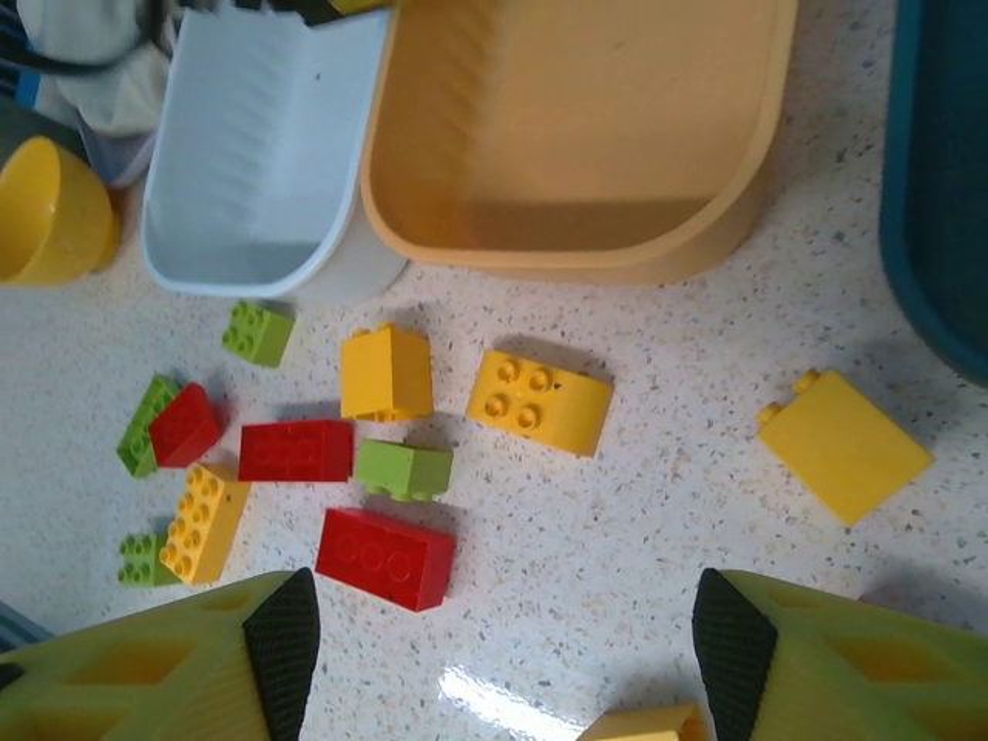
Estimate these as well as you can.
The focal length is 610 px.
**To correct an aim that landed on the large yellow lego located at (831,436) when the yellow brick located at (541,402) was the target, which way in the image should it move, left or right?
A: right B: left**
B

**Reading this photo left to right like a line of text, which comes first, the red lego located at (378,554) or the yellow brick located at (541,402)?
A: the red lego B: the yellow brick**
A

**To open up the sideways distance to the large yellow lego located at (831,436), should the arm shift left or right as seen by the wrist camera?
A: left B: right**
A

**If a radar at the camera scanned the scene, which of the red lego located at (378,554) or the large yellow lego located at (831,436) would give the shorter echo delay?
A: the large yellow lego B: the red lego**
A

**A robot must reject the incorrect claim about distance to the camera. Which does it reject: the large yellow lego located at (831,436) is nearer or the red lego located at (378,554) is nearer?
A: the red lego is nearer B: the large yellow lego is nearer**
A

